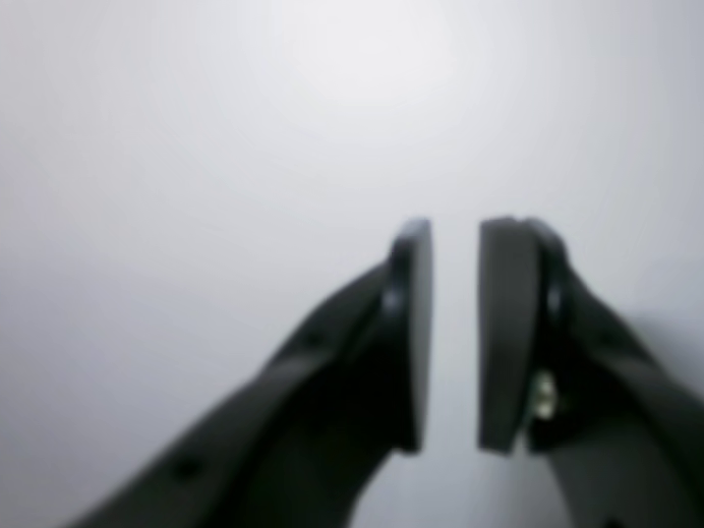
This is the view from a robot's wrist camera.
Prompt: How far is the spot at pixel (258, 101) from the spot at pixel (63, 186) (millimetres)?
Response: roughly 77 mm

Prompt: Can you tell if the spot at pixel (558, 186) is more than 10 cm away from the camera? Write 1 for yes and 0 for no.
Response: 1

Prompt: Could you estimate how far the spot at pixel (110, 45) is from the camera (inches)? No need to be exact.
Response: It's roughly 8 in from the lens.

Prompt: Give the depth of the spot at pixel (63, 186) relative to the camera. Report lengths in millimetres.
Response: 213 mm.

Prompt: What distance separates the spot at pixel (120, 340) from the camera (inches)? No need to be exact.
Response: I'd estimate 9 in.

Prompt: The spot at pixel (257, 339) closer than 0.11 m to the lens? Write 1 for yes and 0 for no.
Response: 0

